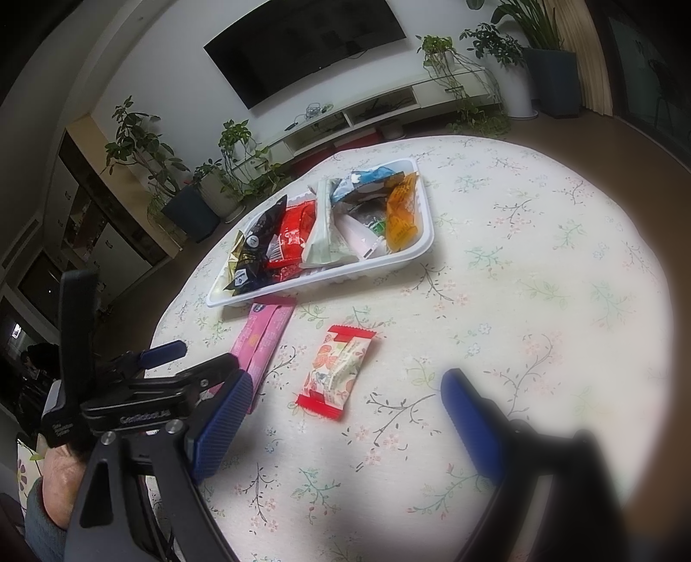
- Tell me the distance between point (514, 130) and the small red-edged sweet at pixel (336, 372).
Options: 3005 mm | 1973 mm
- 1973 mm
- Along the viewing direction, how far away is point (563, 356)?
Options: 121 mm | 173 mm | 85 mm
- 121 mm
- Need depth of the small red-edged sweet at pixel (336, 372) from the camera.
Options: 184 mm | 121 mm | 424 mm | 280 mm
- 184 mm
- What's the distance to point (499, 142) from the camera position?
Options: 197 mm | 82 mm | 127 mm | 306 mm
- 306 mm
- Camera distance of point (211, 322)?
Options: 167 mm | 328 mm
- 328 mm
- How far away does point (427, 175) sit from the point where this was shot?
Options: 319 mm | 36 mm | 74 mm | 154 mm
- 319 mm
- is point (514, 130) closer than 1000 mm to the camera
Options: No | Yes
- No
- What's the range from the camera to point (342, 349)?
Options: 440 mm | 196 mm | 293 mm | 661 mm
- 196 mm
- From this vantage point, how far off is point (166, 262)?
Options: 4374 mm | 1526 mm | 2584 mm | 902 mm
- 2584 mm
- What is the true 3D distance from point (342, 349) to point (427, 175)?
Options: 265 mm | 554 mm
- 265 mm
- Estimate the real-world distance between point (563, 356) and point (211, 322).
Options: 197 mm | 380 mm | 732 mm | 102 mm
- 380 mm
